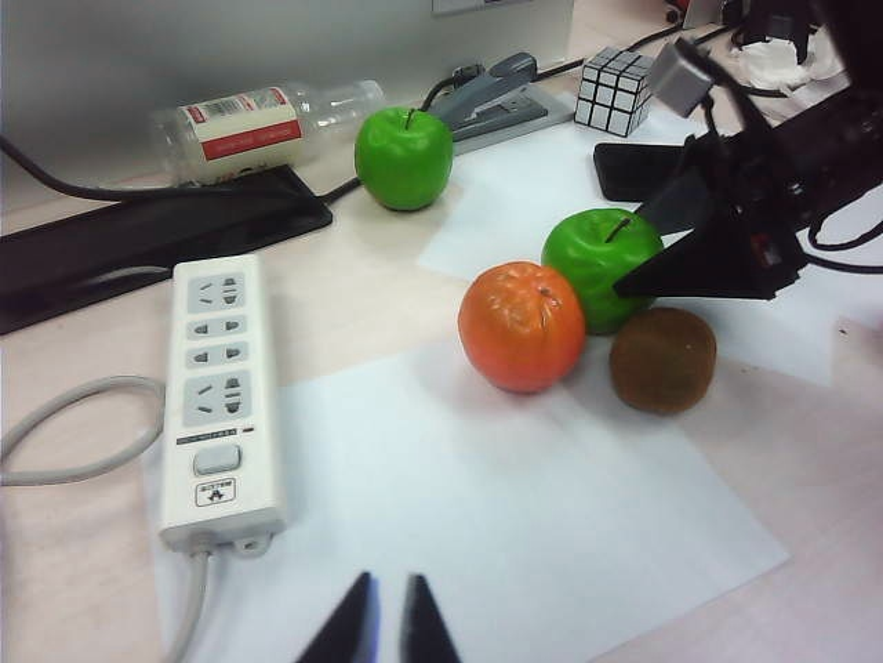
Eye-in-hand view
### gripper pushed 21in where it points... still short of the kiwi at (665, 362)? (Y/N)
N

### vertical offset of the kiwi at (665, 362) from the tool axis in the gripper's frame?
Down by 4.3in

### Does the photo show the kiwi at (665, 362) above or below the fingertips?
Above

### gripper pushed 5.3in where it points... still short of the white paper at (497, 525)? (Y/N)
Y

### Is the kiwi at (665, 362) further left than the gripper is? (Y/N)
N

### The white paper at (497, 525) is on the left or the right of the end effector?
Right!

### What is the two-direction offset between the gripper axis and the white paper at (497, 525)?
Right by 1.2in, down by 6.7in

